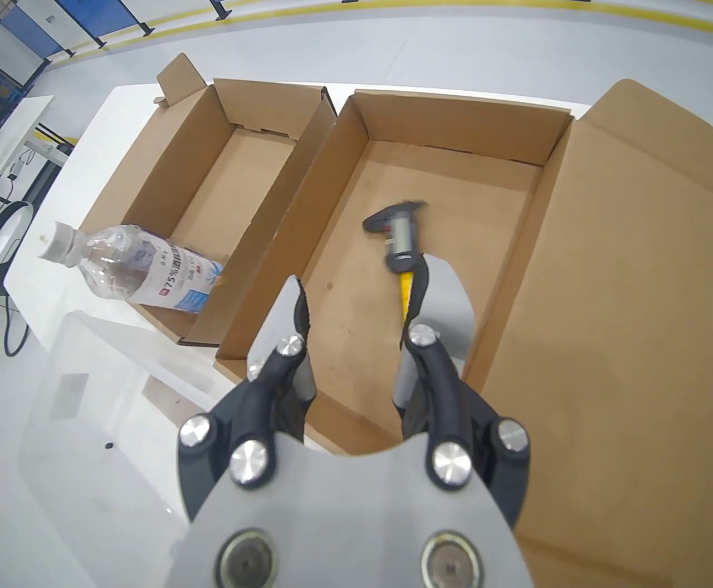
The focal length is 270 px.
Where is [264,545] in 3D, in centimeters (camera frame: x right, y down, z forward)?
(-1.7, 4.8, 4.6)

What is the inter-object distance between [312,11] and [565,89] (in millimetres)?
1920

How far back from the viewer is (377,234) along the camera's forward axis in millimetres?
299

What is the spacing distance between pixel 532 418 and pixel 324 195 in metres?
0.273

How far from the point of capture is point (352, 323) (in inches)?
11.02

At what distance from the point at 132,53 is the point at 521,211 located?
15.506 ft

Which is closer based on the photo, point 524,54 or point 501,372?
point 501,372

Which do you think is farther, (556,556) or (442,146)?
(442,146)

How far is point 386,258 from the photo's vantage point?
273 millimetres

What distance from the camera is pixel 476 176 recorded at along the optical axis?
0.920ft

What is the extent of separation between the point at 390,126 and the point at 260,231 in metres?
0.193

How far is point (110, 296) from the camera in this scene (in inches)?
8.66

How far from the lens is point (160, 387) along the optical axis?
335mm

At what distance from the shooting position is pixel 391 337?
0.264 meters

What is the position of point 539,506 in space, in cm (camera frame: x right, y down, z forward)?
(11.3, 13.7, 15.2)

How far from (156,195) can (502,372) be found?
0.474m

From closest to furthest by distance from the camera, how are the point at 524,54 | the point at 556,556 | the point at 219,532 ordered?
the point at 219,532
the point at 556,556
the point at 524,54

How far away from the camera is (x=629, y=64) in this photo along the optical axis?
1.070 m

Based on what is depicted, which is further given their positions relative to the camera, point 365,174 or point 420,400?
point 365,174

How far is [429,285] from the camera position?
9.7cm

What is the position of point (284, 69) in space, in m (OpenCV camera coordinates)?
(-0.496, -1.491, 1.793)

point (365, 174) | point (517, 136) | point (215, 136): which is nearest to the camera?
point (517, 136)

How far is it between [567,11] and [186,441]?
2.234 meters
